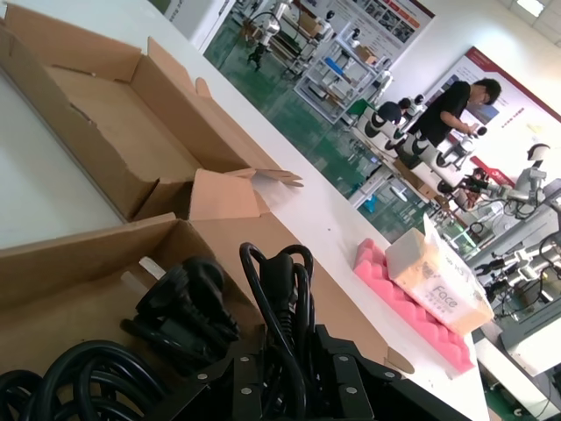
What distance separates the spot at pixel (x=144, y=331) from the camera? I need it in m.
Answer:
0.202 m
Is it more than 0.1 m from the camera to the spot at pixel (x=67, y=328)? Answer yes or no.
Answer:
yes
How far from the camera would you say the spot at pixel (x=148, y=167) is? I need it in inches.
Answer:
14.7 in
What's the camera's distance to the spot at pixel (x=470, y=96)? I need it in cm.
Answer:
265.8 cm
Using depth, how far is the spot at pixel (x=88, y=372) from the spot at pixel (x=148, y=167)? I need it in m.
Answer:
0.253 m
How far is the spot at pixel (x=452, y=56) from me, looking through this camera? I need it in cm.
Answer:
498.3 cm
